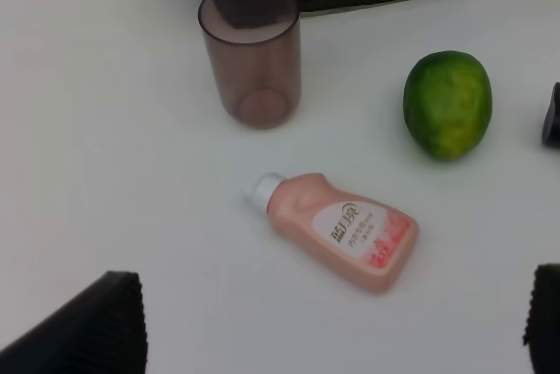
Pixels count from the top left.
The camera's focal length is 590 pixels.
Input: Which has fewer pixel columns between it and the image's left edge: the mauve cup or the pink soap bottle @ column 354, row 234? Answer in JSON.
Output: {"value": "the mauve cup"}
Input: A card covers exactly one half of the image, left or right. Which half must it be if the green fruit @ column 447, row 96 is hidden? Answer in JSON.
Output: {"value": "right"}
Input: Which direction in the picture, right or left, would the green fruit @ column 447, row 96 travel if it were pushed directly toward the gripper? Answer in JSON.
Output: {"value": "left"}
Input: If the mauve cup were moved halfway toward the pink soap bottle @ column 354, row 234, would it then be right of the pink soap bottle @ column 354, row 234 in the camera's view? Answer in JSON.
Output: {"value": "no"}
